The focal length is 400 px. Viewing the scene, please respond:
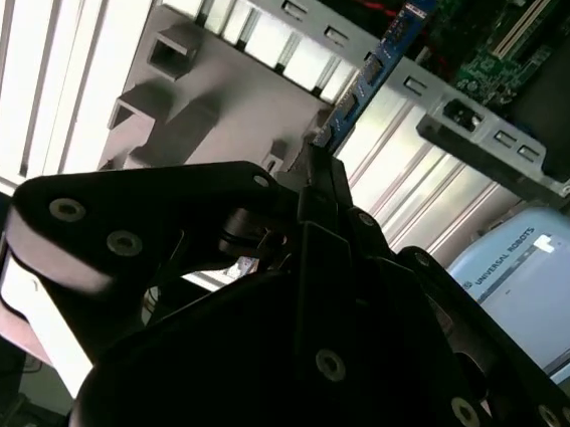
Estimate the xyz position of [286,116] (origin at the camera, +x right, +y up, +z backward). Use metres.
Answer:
(0.001, 0.092, -0.373)

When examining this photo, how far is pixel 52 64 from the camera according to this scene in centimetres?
37.8

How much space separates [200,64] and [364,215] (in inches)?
11.03

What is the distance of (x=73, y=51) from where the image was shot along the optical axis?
36.8 centimetres

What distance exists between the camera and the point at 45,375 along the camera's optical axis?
195.6 centimetres

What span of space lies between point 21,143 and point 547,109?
1.647 feet

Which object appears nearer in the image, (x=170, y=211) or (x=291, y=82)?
(x=170, y=211)

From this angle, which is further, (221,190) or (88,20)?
(88,20)

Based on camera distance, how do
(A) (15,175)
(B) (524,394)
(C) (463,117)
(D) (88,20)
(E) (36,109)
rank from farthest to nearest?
(A) (15,175) > (E) (36,109) > (D) (88,20) > (C) (463,117) > (B) (524,394)

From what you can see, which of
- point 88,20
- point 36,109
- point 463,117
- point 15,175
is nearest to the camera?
point 463,117

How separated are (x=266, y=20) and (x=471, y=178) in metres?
0.244

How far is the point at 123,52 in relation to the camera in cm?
36.3

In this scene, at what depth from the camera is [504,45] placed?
29.9 centimetres

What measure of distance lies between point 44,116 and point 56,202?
1.319 feet

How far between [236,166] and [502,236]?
34.1 cm

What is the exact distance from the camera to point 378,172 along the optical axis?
39.7cm

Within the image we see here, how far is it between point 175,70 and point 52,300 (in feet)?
0.985

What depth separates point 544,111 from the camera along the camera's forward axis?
0.290 meters

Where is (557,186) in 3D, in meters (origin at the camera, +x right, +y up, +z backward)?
(0.147, 0.015, -0.210)

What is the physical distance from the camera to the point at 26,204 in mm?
73

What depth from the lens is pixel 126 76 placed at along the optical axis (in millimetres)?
375

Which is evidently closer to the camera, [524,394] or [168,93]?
[524,394]

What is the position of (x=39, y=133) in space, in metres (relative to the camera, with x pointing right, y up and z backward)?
(-0.261, 0.086, -0.420)
